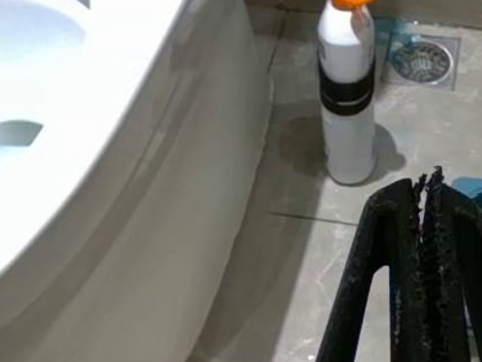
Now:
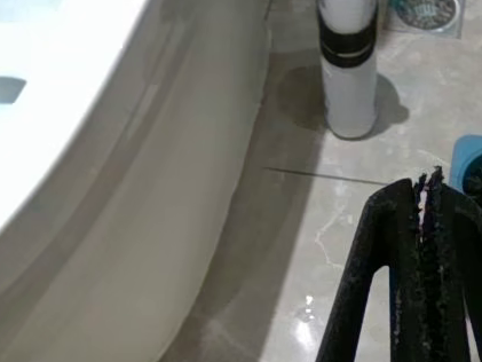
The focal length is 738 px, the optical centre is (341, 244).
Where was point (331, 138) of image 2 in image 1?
[330, 183]
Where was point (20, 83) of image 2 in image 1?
[36, 126]
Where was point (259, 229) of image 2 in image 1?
[260, 271]
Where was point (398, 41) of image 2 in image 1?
[395, 93]
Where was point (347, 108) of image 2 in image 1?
[346, 154]
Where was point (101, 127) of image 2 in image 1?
[117, 160]
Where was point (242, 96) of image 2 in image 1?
[245, 144]
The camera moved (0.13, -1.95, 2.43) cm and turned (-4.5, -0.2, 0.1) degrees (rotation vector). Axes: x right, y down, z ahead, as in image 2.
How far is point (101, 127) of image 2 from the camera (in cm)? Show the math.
In image 1: (117, 160)
Lens distortion: small
Without the rotation = (117, 160) rotated by (4.5, 0.2, -0.1) degrees = (117, 101)
Parallax in y = 101 - 127 = -26 px
Pixels from centre = 101 - 244 = -143 px
Depth = (focal length × move down - pixels from centre × move ahead) / parallax = (738 × (-1.95) - (-143) × 2.43) / (-26) = (-1439.1 - (-347.49)) / (-26) = -1091.61 / (-26) = 42.0 cm
